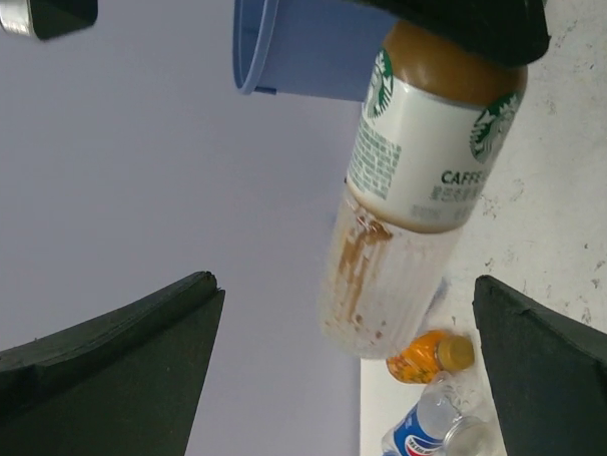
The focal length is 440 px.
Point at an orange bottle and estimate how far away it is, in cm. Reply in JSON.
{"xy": [440, 351], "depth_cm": 50.9}
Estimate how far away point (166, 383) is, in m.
0.110
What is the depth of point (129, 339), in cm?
9.3
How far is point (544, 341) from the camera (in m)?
0.091
